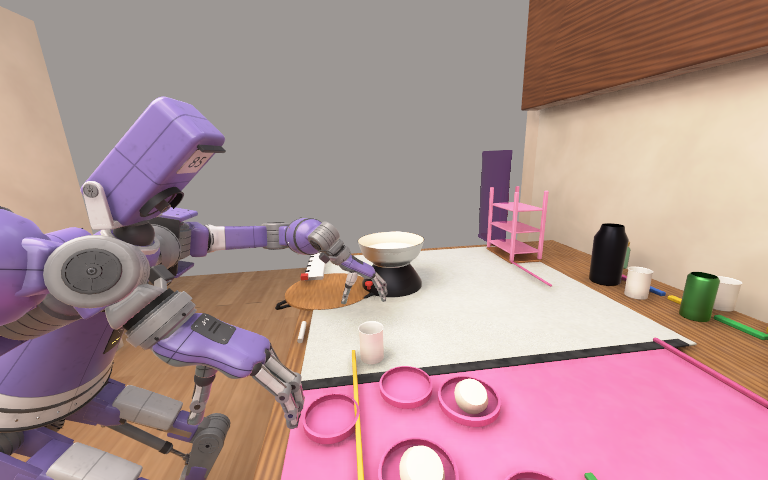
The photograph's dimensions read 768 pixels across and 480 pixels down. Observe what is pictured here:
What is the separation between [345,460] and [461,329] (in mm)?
502

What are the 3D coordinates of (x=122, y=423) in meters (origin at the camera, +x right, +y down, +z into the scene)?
(-0.708, 0.497, 0.845)

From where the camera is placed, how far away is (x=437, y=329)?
92.8 cm

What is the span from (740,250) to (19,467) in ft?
6.774

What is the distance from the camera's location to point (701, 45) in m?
1.038

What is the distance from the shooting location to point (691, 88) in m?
1.200

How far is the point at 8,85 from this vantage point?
5.060 feet

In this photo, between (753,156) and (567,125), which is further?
(567,125)

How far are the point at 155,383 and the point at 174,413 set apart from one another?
1.235 metres

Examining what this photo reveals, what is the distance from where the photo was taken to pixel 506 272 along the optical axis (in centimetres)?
135.5

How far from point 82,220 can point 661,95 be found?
312.6 centimetres

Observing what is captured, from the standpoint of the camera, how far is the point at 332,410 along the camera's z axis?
637 millimetres

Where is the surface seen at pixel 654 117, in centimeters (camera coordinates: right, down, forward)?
(116.8, -52.9, 134.8)

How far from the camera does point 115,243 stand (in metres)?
0.290

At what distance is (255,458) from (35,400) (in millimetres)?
953

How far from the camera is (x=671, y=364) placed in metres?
0.746

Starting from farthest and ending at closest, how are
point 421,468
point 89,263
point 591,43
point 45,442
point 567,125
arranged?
point 567,125, point 591,43, point 45,442, point 421,468, point 89,263

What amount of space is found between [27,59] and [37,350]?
1.977m

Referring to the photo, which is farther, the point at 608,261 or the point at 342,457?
the point at 608,261

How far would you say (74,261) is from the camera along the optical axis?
10.79 inches

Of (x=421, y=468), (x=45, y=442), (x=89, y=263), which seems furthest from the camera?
(x=45, y=442)

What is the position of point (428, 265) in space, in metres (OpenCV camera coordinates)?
(0.210, 0.120, 1.472)

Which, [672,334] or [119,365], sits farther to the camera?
[119,365]
